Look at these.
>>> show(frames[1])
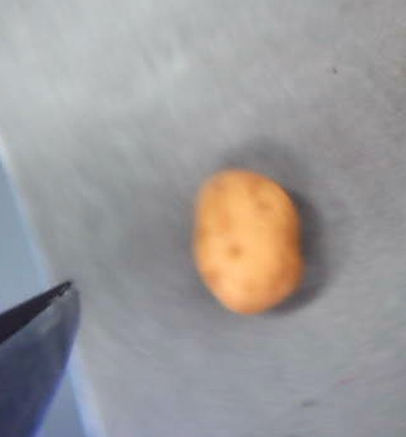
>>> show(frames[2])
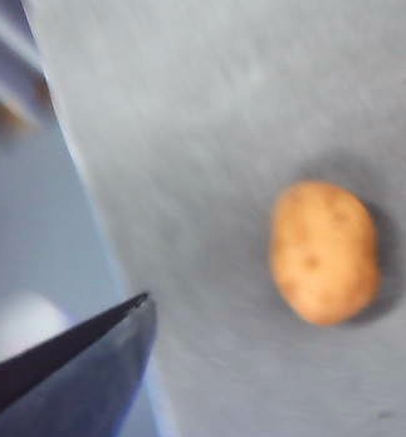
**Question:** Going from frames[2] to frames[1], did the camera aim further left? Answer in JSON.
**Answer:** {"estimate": "no"}

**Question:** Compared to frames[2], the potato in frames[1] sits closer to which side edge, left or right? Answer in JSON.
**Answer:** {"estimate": "left"}

